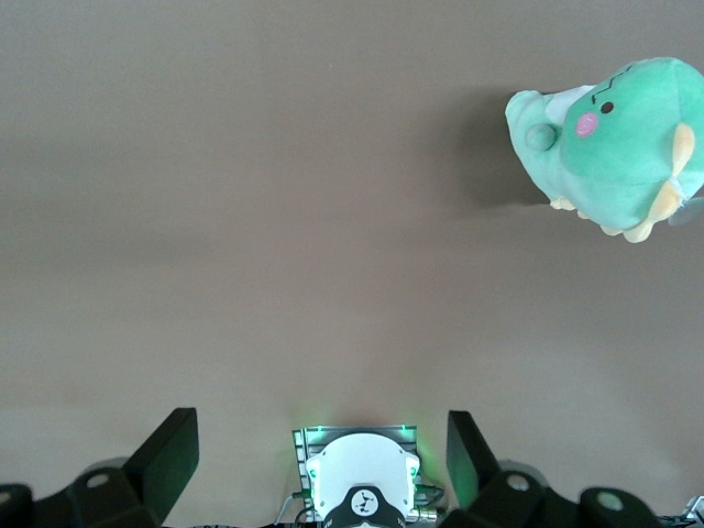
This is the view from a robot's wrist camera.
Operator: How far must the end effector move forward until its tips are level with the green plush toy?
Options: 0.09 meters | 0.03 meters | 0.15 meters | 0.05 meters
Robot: 0.15 meters
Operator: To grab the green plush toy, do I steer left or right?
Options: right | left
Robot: right
